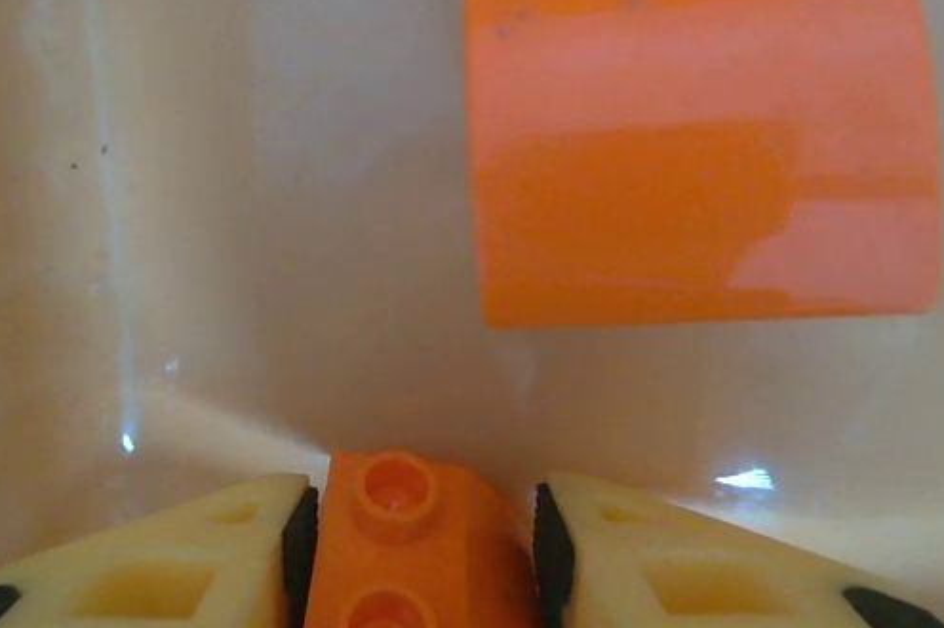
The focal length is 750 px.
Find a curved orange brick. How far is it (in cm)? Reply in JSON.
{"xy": [701, 109], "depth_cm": 5.5}
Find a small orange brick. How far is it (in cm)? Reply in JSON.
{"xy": [391, 594], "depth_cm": 7.0}
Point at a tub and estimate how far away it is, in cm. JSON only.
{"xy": [0, 157], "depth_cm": 8.3}
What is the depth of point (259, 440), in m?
0.102
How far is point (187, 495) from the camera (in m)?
0.106
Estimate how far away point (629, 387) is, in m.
0.090
